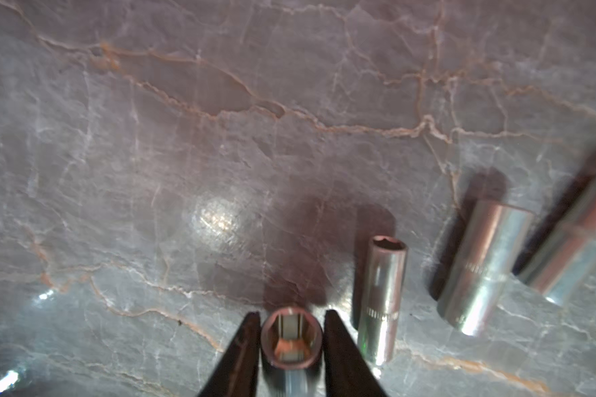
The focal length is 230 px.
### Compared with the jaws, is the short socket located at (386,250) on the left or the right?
right

